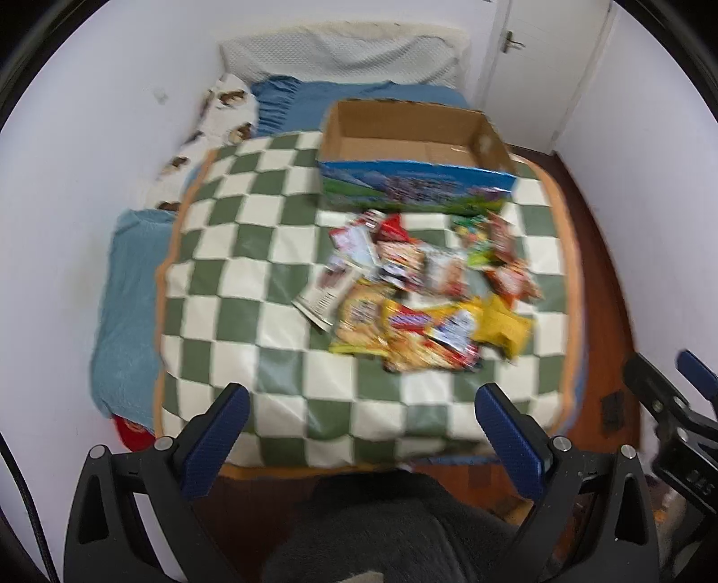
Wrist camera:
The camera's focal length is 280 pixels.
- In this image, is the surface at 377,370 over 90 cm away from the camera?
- No
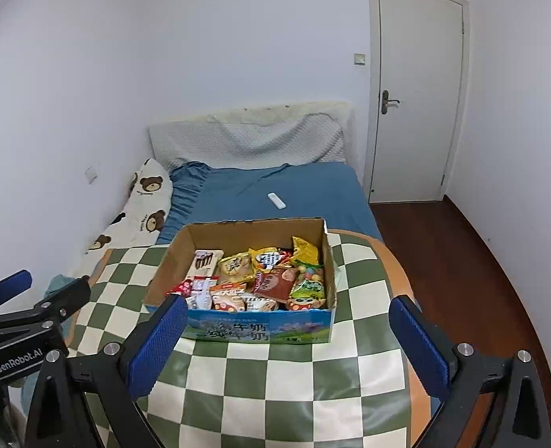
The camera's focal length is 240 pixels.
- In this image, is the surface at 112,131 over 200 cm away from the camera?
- No
